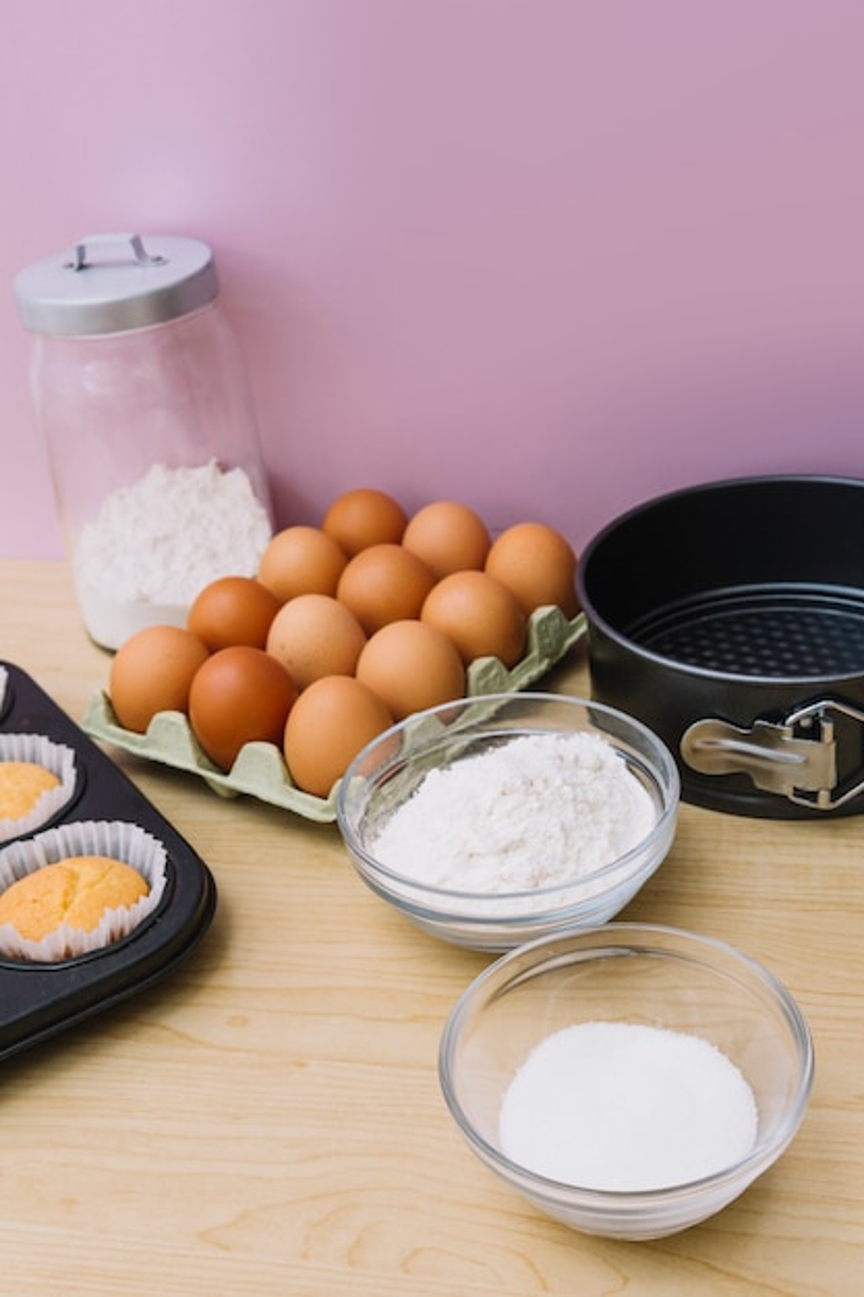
Check whether the distance from the camera to the point at (367, 1045) is below 2000 mm.
[a] No [b] Yes
b
Give me the direct distance from the glass bowl of sugar at (626, 1074) to the egg carton at (268, 757).
[a] 167 mm [b] 248 mm
b
Please give distance of the glass jar at (144, 425) from the metal jar lid at (117, 284).
[a] 188 mm [b] 50 mm [c] 97 mm [d] 26 mm
c
